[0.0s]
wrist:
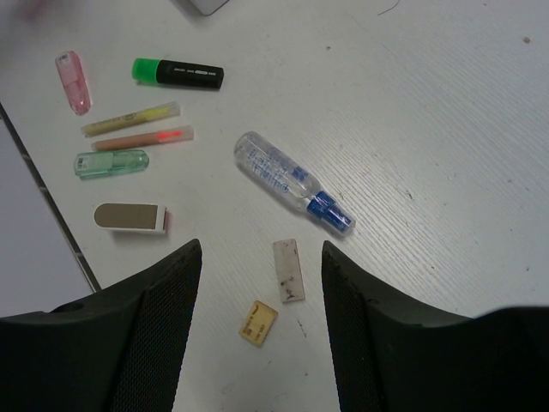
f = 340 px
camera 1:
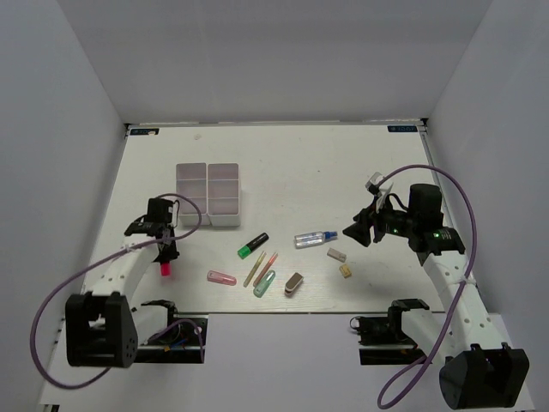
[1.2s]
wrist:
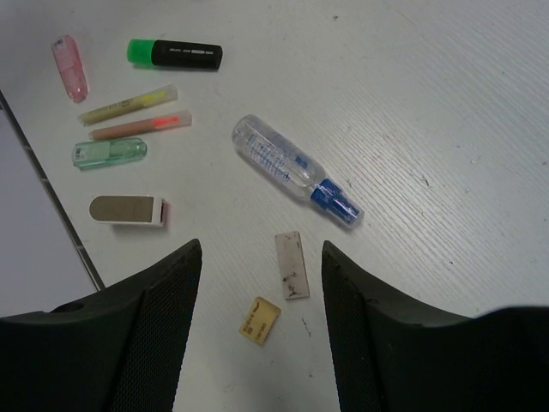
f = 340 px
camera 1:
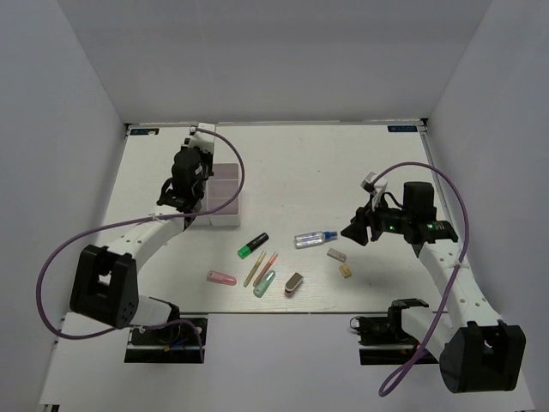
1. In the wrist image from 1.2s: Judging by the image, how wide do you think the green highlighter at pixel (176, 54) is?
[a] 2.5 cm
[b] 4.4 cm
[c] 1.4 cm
[a]
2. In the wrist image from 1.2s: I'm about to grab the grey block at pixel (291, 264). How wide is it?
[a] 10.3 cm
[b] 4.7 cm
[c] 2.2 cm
[c]
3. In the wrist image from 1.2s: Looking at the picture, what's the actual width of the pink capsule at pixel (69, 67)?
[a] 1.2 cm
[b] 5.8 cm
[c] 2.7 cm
[c]
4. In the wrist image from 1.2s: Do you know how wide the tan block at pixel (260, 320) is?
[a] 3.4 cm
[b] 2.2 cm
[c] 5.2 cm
[b]
